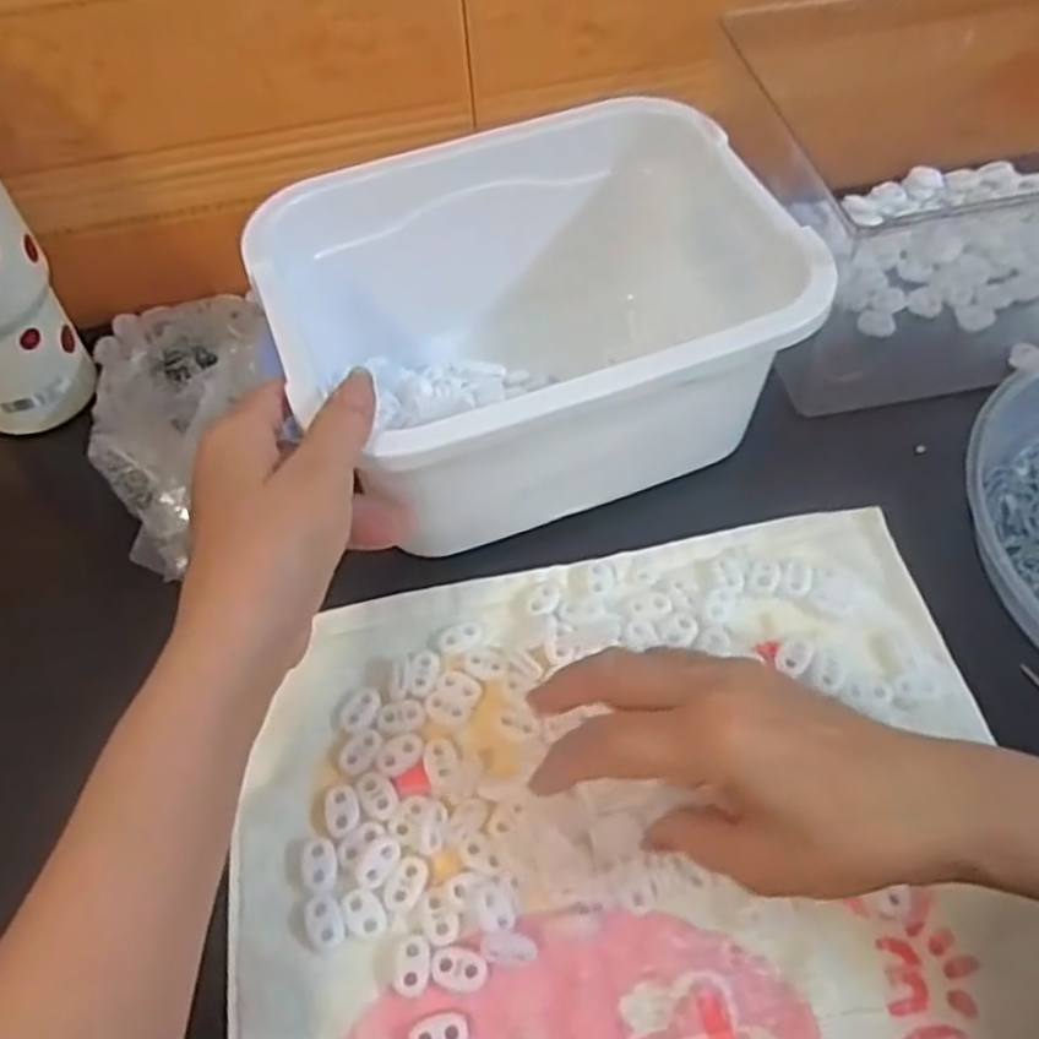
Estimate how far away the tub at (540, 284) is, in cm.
46.8
